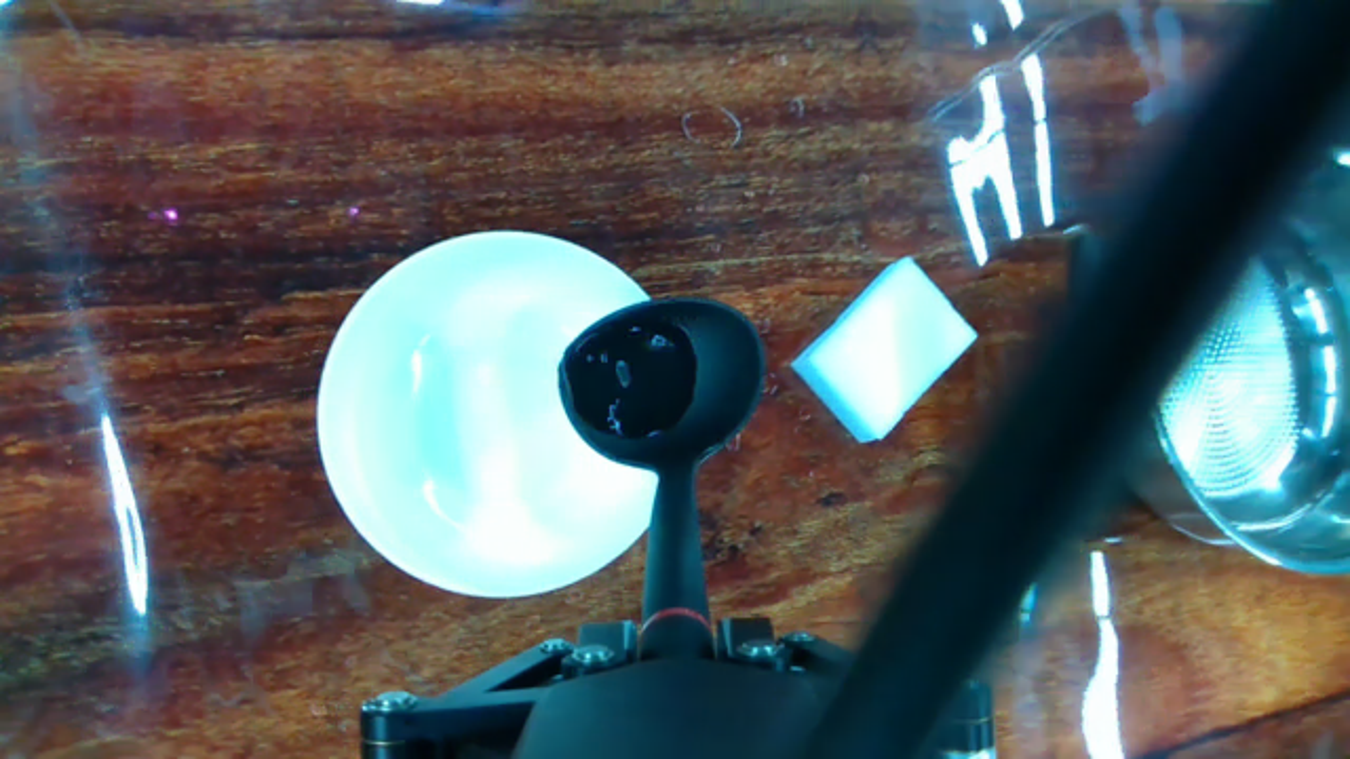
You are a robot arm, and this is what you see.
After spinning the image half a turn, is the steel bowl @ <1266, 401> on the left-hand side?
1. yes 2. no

1

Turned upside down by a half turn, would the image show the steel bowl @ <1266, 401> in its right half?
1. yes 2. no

2

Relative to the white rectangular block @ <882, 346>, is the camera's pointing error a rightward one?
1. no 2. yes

1

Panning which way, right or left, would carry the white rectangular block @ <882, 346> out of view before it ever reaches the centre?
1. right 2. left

2

